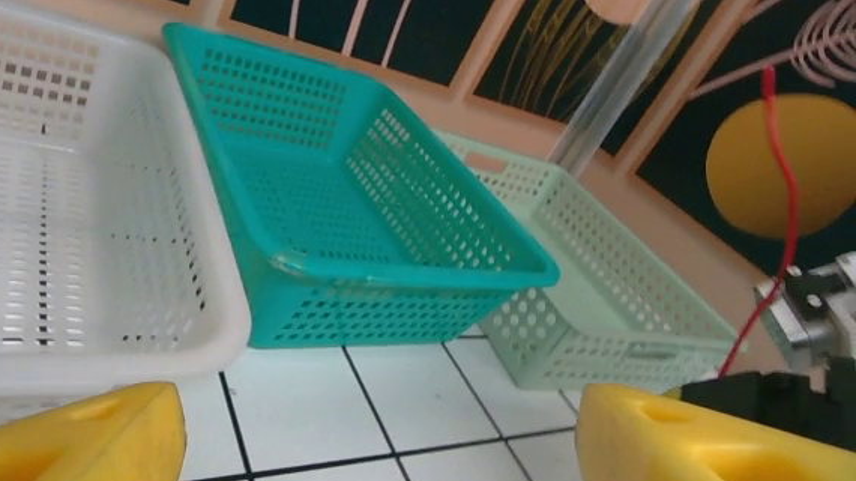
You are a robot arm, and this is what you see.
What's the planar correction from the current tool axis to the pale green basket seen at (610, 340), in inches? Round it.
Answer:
The sideways and vertical offset from the gripper's axis to the pale green basket seen at (610, 340) is 7 inches to the right and 9 inches down.
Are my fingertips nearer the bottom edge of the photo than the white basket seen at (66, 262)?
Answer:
Yes.
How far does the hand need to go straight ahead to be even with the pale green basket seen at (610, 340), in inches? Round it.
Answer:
Still 12 inches.
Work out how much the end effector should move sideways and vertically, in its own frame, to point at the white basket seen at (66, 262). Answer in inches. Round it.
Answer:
The alignment correction needed for the white basket seen at (66, 262) in the tool frame is 8 inches to the left and 5 inches down.
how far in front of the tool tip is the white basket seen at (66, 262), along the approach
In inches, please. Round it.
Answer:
Around 10 inches to go.
